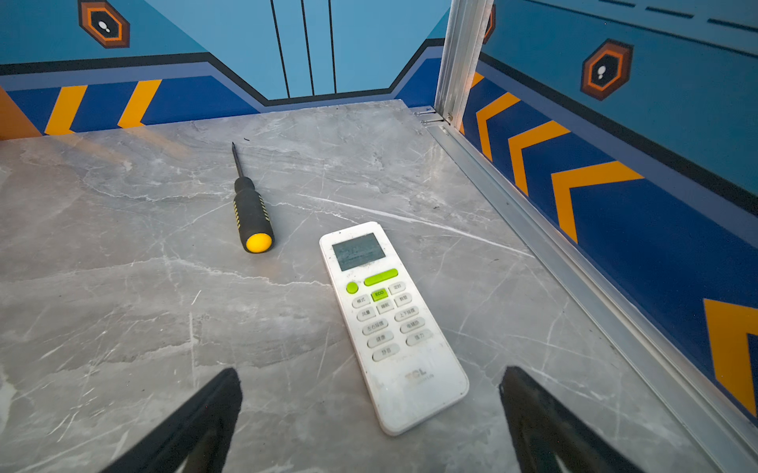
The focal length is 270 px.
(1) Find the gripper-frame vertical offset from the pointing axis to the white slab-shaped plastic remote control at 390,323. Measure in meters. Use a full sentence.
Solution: The gripper's vertical error to the white slab-shaped plastic remote control at 390,323, expressed in its own frame, is 0.05 meters down.
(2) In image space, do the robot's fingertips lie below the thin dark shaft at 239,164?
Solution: Yes.
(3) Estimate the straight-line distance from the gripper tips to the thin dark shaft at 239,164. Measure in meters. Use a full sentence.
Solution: The thin dark shaft at 239,164 is located 0.29 meters from the end effector's fingertips.
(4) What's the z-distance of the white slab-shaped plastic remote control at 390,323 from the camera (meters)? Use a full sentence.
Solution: The picture puts the white slab-shaped plastic remote control at 390,323 at a depth of 0.18 meters.
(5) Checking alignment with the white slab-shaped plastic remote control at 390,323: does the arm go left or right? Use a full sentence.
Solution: In this image, the white slab-shaped plastic remote control at 390,323 sits on the gripper's right.
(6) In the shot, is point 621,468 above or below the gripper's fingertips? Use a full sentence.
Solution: Point 621,468 appears below the gripper's fingertips in the shot.
